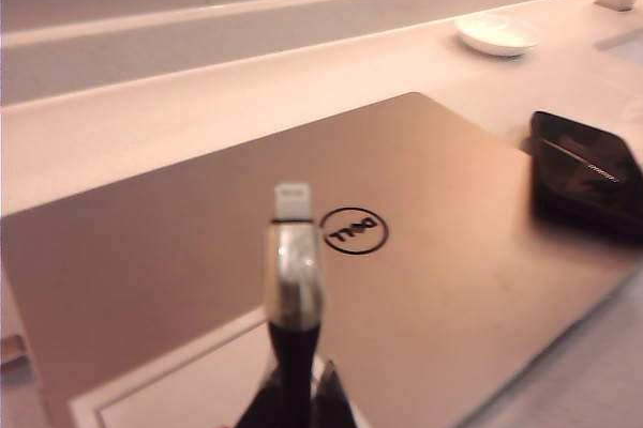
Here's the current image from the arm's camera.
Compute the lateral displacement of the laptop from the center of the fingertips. right 2.4 inches
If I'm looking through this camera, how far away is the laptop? about 10.1 inches
